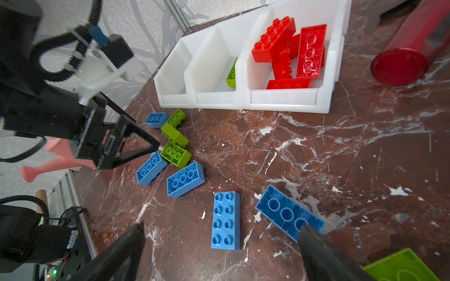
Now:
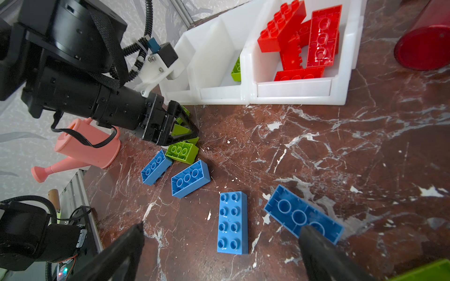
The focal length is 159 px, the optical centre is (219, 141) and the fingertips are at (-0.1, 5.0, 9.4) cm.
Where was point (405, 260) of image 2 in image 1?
[376, 250]
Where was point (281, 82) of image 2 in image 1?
[273, 90]
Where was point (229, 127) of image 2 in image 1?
[224, 131]
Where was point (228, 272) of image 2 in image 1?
[221, 268]
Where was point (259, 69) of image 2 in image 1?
[253, 77]
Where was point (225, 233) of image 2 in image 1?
[219, 231]
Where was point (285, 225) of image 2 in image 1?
[275, 222]
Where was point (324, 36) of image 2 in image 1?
[311, 50]
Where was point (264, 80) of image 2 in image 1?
[257, 88]
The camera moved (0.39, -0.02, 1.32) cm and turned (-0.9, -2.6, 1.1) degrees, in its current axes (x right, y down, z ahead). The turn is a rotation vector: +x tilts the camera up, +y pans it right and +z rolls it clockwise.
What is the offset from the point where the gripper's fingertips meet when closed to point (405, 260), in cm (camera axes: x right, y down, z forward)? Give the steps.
Match in image 1: (376, 250)
Lens distortion: small
Corrected for the turn = (376, 250) rotated by (0.9, 2.6, -1.1) degrees = (391, 248)
Shift in x = 391 - 405 = -14 px
Pixels from centre = 391 - 219 = 172 px
Depth = (focal length * move right - pixels from centre * move ahead) / shift = (159 * 0.39 - 172 * 1.32) / (-14) = (62.01 - 227.04) / (-14) = -165.03 / (-14) = 11.8 cm
Right of the camera ~ 13.9 cm
Down from the camera ~ 8.3 cm
From the fingertips = (right, down, depth) - fingertips = (13.9, 8.3, 11.8) - (-0.1, 5.0, 9.4) = (14.0, 3.3, 2.4) cm
Between the fingers? no
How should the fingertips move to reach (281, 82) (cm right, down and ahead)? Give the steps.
Match in image 1: (273, 90)
Lens distortion: small
Corrected for the turn = (273, 90) rotated by (0.9, 2.6, -1.1) degrees = (280, 85)
Shift in y = 85 - 82 = 3 px, too small to triangulate
Depth ~ 21.2 cm
Right of the camera ~ 8.4 cm
Down from the camera ~ -7.4 cm
From the fingertips = (right, down, depth) - fingertips = (8.4, -7.4, 21.2) - (-0.1, 5.0, 9.4) = (8.5, -12.4, 11.8) cm
Between the fingers? no
